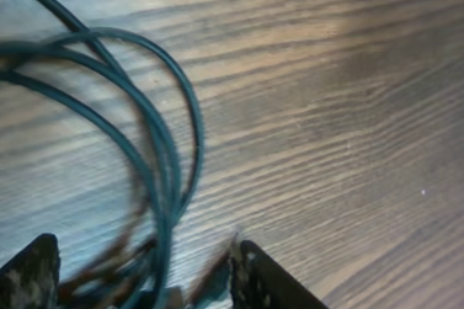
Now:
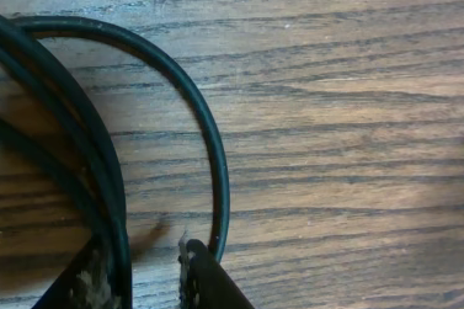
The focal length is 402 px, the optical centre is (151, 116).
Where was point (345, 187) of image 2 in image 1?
[289, 28]
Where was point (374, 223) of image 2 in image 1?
[312, 49]
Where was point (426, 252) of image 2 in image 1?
[349, 64]
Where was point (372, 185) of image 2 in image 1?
[306, 23]
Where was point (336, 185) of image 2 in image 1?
[283, 27]
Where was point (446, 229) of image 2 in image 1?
[360, 47]
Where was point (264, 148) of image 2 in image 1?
[231, 9]
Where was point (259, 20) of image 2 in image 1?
out of view
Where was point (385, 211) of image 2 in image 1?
[318, 40]
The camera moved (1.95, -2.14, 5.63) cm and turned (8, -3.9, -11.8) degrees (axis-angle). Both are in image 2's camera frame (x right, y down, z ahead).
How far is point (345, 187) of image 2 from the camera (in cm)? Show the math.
Same point in image 1: (289, 28)
Lens distortion: small
With the camera's turn undone = (289, 28) rotated by (-8, 3.9, 11.8) degrees = (327, 116)
Shift in y = 116 - 187 = -71 px
Pixels from centre = 116 - 116 = 0 px
Depth = (focal length * move down - pixels from centre * move ahead) / shift = (402 * (-2.14) - 0 * 5.63) / (-71) = (-860.28 - 0) / (-71) = -860.28 / (-71) = 12.1 cm
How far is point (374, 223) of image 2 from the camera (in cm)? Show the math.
Same point in image 1: (312, 49)
Lens distortion: small
With the camera's turn undone = (312, 49) rotated by (-8, 3.9, 11.8) degrees = (348, 142)
Shift in y = 142 - 223 = -81 px
Pixels from centre = 142 - 116 = 26 px
Depth = (focal length * move down - pixels from centre * move ahead) / shift = (402 * (-2.14) - 26 * 5.63) / (-81) = (-860.28 - 146.38) / (-81) = -1006.66 / (-81) = 12.4 cm
